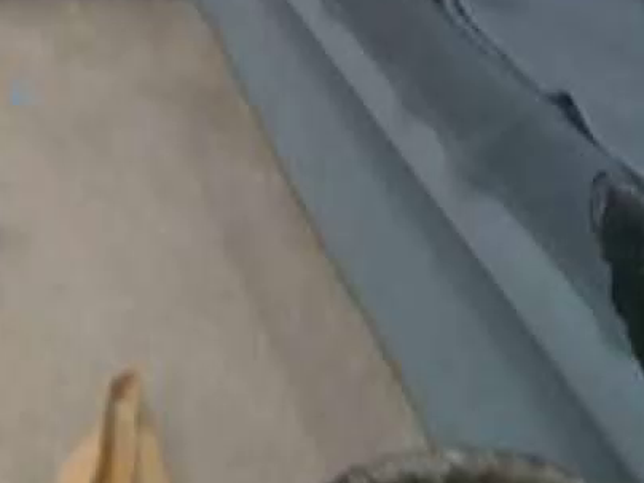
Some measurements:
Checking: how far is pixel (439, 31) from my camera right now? 71.5 cm
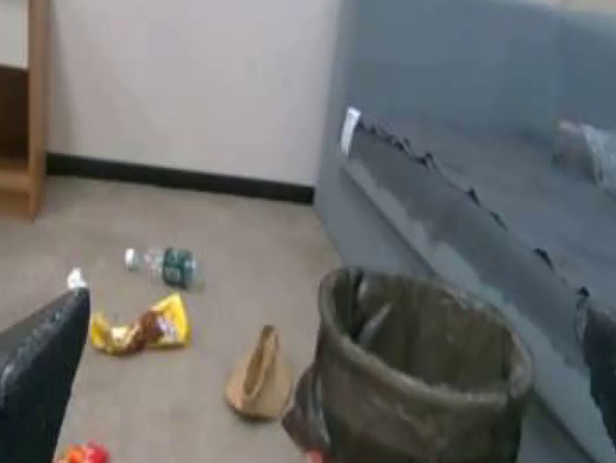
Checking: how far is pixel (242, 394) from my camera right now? 94.1 cm
